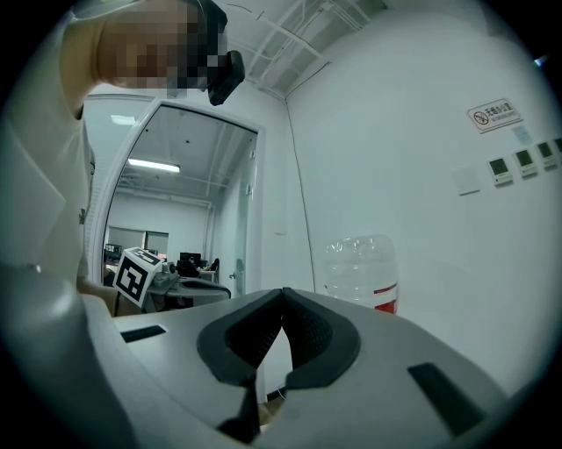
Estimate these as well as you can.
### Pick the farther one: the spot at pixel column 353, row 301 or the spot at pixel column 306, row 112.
Looks like the spot at pixel column 306, row 112.

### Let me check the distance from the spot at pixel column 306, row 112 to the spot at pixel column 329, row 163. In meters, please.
About 0.668 m apart.

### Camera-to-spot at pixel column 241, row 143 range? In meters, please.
Roughly 2.366 m from the viewpoint.

